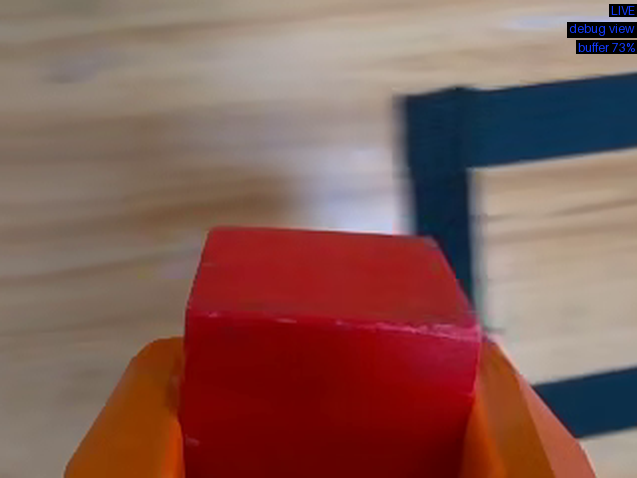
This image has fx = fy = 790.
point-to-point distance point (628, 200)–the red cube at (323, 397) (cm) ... 14.4
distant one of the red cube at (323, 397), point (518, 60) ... point (518, 60)
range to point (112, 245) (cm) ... 19.4
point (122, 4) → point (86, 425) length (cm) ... 10.5
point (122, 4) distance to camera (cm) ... 18.7
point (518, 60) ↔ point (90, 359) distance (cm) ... 13.4
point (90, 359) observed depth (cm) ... 19.7
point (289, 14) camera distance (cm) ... 19.5
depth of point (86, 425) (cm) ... 19.9
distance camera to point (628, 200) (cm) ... 22.1
